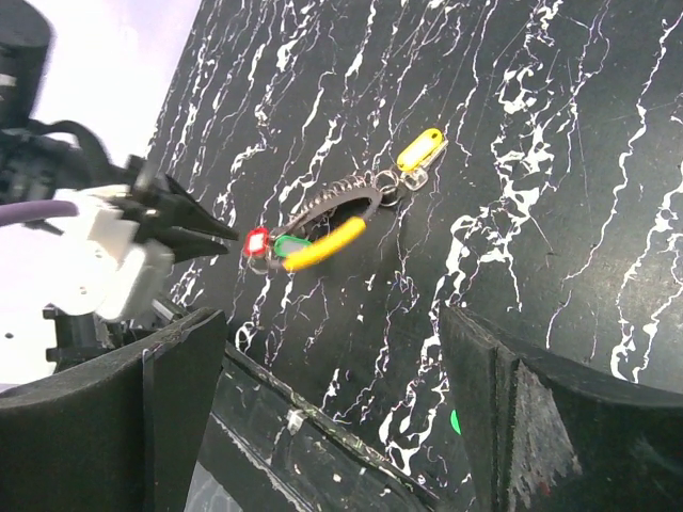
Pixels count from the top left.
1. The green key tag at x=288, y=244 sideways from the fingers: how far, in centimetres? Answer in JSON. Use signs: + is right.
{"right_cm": -4.1}
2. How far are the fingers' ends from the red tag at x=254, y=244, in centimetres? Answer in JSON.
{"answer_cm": 28.3}
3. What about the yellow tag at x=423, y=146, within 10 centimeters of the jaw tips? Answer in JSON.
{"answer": false}
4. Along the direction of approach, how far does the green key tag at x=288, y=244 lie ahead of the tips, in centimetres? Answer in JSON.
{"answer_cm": 19.2}
